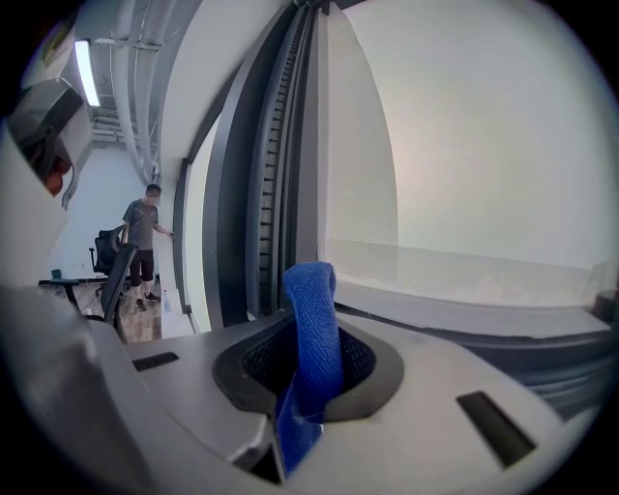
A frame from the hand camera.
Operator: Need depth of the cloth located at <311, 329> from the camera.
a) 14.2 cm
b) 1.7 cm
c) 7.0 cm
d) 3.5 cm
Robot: c
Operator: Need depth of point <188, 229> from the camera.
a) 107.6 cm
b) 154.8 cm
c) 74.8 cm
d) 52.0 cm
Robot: a
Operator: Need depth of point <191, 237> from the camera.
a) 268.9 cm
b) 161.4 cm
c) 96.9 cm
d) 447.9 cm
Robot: c
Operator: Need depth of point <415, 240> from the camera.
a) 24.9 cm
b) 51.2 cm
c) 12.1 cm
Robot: c
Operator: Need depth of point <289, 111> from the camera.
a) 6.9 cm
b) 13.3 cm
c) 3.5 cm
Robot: b
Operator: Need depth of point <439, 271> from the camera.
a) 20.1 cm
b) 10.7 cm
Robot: b
